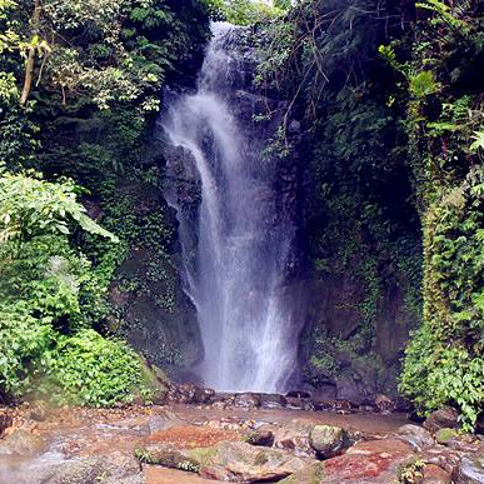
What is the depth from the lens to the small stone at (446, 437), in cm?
667.6
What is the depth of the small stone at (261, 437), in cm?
689.1
